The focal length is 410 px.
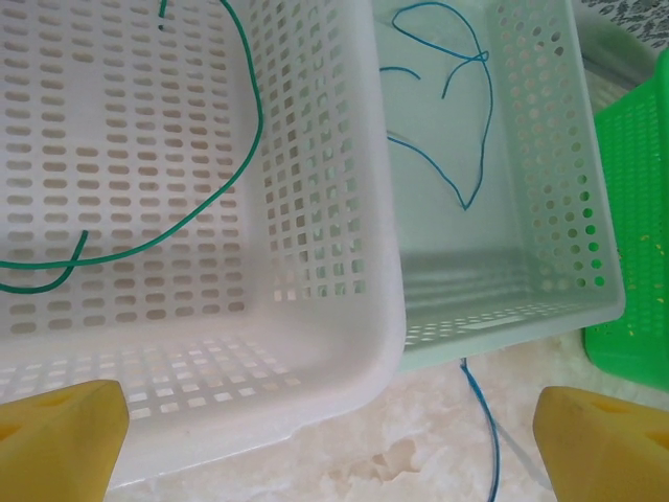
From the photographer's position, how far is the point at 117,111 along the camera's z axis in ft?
0.80

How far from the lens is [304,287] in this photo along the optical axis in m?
0.23

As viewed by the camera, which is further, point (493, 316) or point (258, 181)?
point (493, 316)

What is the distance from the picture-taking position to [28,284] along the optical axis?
0.689 ft

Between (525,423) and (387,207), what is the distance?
0.29m

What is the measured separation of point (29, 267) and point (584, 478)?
0.799 ft

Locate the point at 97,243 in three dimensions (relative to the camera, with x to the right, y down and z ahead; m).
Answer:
(-0.128, -0.006, 0.228)

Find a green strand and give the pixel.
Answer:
[137,250]

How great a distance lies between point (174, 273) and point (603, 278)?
33.5cm

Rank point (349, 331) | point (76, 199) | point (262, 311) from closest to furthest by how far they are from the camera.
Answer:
point (349, 331) → point (76, 199) → point (262, 311)

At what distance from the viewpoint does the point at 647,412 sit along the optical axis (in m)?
0.08

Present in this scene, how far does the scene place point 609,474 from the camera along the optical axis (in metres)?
0.07

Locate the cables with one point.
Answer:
(260, 105)

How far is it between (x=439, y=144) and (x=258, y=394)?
0.940ft

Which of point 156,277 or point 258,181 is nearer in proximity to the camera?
point 156,277

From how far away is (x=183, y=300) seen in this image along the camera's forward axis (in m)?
0.24

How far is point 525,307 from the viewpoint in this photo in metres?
0.36

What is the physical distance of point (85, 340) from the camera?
0.22m

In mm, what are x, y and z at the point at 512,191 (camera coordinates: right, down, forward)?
(183, -62, 404)
